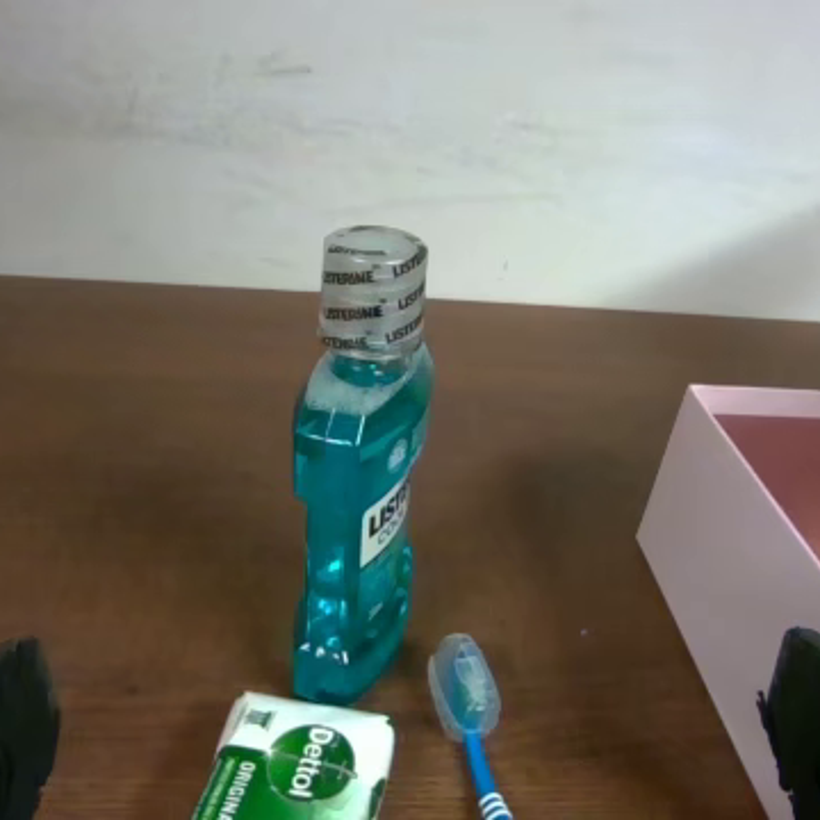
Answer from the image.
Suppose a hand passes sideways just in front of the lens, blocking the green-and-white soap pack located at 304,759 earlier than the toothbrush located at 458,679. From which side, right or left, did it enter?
Left.
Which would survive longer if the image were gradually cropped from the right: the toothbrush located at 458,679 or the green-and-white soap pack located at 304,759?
The green-and-white soap pack.
